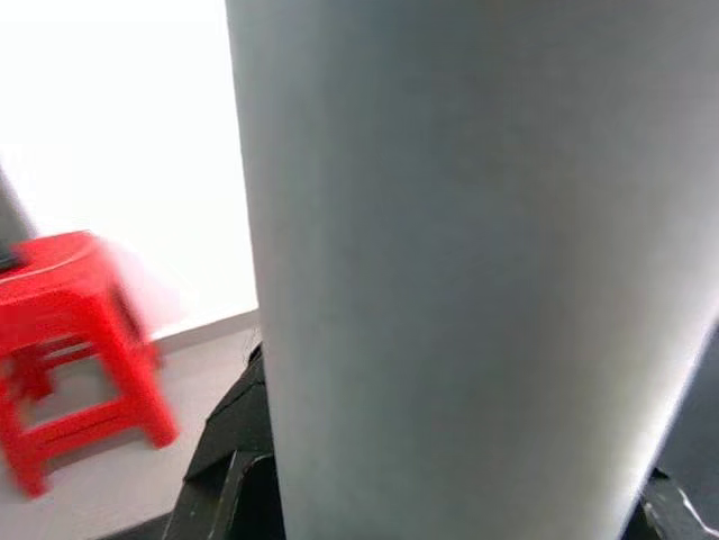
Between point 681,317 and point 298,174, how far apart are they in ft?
0.139

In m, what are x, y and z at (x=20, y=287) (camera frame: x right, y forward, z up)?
(-0.619, 0.832, -0.046)

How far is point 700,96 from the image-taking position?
0.124 ft

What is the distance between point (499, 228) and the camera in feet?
0.138

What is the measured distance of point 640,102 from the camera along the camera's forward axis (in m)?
0.038

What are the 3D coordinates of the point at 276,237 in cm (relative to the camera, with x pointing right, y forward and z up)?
(-0.9, 4.9, 0.3)

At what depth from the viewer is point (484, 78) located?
0.038m

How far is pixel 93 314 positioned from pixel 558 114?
1014 mm

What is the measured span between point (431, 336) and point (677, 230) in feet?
0.083

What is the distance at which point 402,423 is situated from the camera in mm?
51

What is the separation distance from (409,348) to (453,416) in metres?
0.010

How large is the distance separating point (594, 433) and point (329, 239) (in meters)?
0.038

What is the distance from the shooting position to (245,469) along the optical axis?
6.1cm

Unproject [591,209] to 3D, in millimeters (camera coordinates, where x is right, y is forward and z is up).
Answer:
(21, 41, 5)

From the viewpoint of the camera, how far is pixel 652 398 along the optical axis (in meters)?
0.052

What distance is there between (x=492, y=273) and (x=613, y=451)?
30 millimetres

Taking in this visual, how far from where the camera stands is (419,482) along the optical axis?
0.178 feet

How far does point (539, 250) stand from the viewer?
42mm
